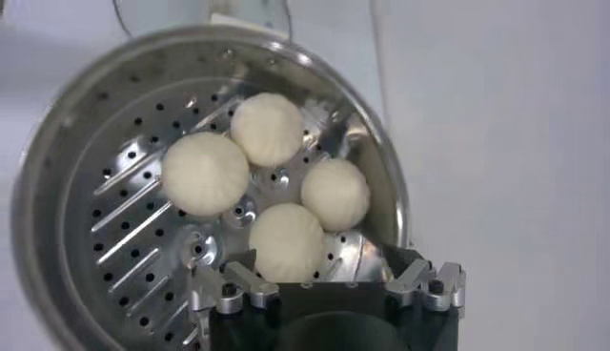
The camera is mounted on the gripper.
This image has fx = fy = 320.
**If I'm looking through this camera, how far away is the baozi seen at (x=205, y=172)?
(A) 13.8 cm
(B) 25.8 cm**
B

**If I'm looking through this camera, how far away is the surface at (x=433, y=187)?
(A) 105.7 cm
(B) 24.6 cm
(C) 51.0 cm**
C

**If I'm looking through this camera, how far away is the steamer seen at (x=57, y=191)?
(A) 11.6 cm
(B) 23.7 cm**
B

